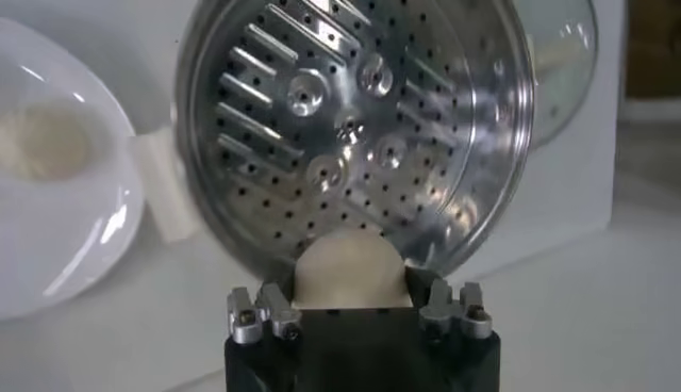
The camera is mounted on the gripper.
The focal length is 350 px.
distance from camera to pixel x=329, y=142? Tell me briefly. Answer: I'd estimate 0.337 metres.
Tell me which of pixel x=225, y=47 and pixel x=324, y=322 sits nearer to the lens. Tell me briefly. Answer: pixel x=324, y=322
Which has the larger depth value, pixel x=538, y=255 or pixel x=163, y=276? Tell me briefly. Answer: Pixel x=538, y=255, I'd say.
Report the depth value at pixel x=62, y=333. Tell me briefly. Answer: It's about 0.434 metres away.
Compute the depth of pixel x=265, y=200 in camera coordinates. Tell me briefly. Answer: Close to 0.334 metres.
